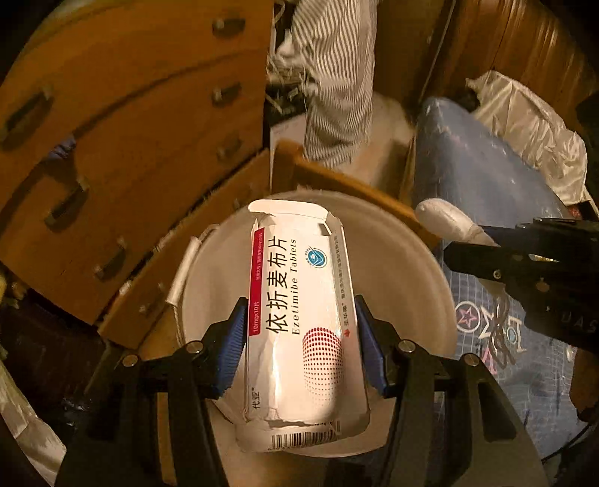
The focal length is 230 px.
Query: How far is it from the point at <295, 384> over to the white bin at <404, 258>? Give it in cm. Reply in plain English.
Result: Best guess: 18.9 cm.
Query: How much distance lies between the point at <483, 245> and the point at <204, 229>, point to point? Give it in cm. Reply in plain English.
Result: They're about 66.0 cm apart.
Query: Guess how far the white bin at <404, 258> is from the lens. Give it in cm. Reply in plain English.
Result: Maybe 22.3 cm.
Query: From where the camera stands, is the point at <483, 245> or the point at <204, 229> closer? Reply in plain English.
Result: The point at <483, 245> is in front.
